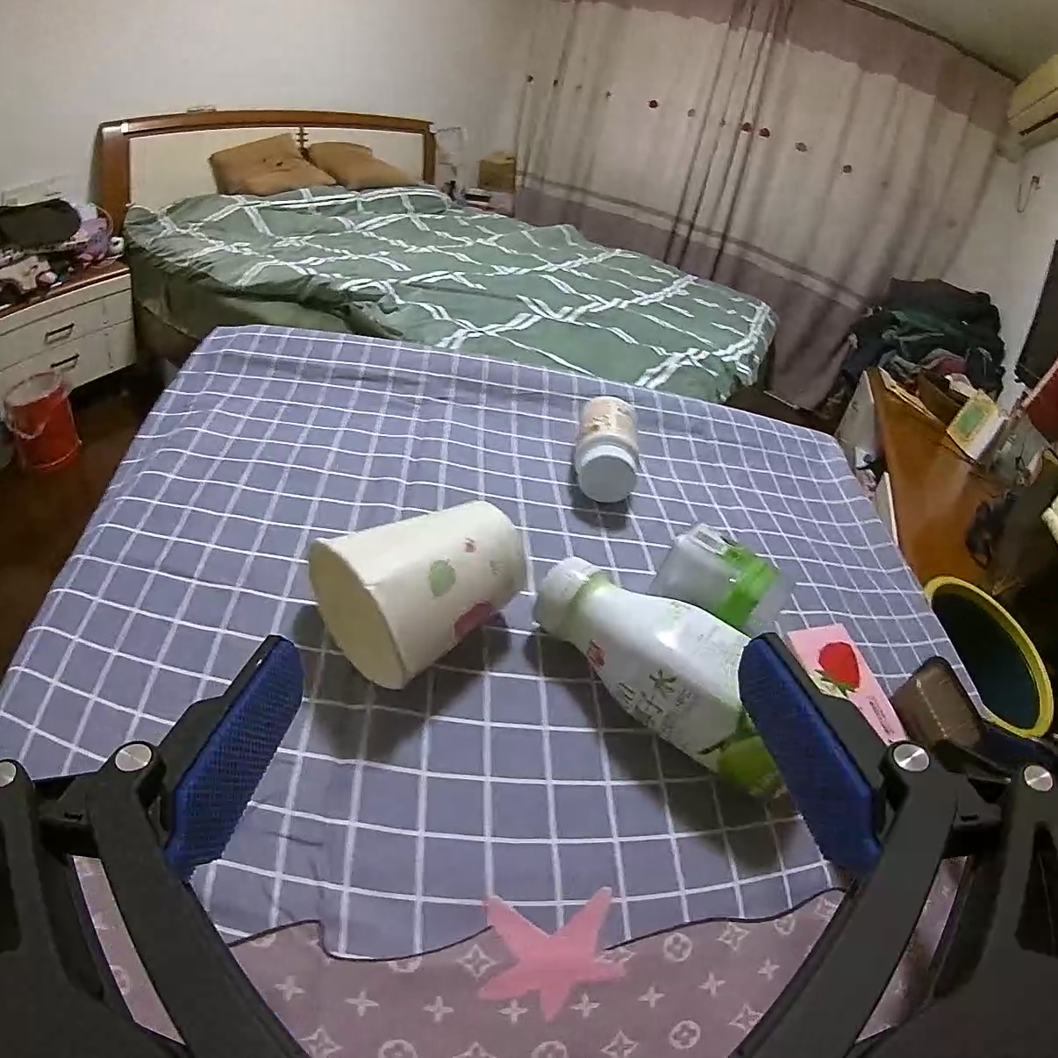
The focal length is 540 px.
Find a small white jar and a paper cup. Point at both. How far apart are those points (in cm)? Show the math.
Small white jar: at (605, 449), depth ≈ 35.7 cm
Paper cup: at (419, 589), depth ≈ 21.1 cm
Offset in the image plane ≈ 12.0 cm
Depth offset = 35.7 - 21.1 = 14.6 cm
Straight-line distance = √(offset in the image plane² + depth offset²) = √(12.0² + 14.6²) = 18.9 cm
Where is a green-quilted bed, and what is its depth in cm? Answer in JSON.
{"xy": [450, 287], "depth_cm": 126.1}
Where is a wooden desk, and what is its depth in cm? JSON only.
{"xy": [932, 480], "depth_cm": 106.0}
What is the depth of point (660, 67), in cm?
232.0
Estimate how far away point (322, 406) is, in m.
0.404
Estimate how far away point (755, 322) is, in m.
1.726
